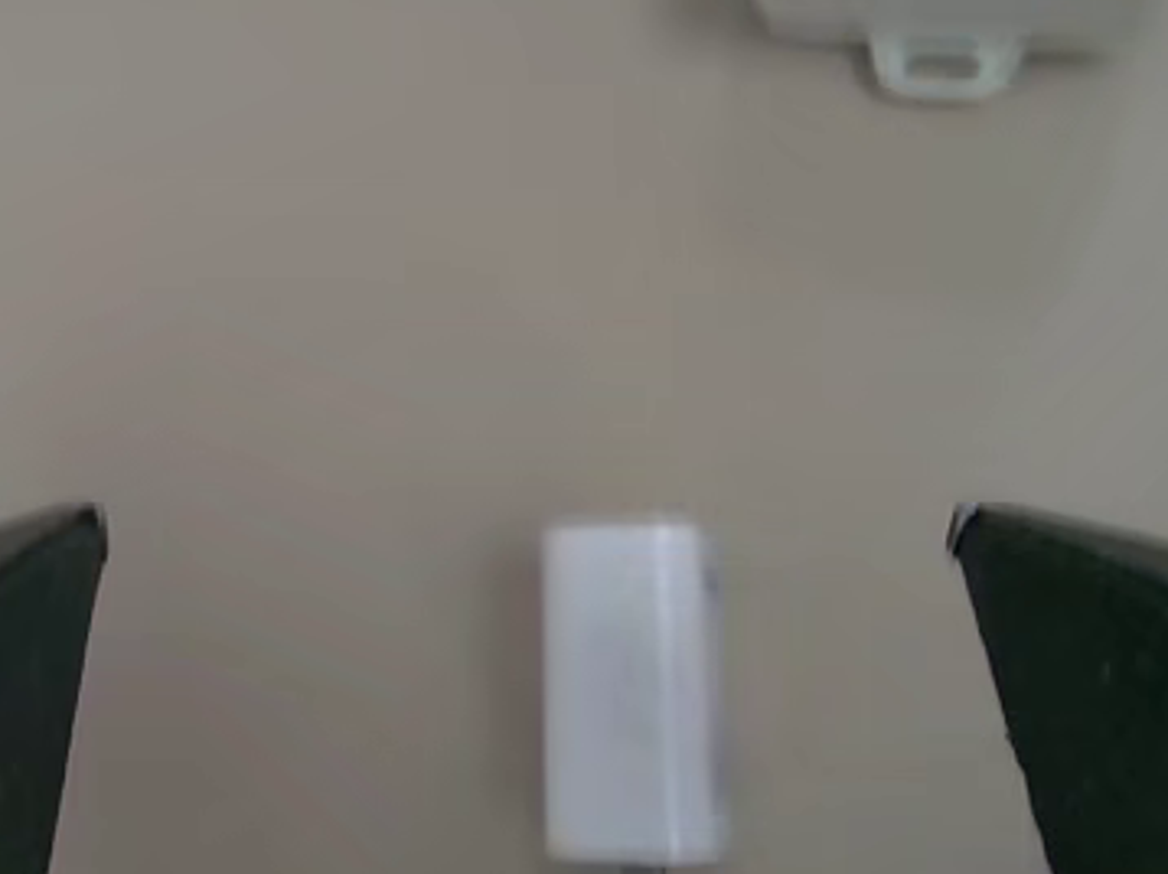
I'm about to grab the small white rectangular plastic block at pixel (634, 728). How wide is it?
Approx. 23 millimeters

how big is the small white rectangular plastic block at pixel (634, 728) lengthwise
Approx. 44 millimeters

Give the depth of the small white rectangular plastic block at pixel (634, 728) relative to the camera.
Approx. 169 millimeters

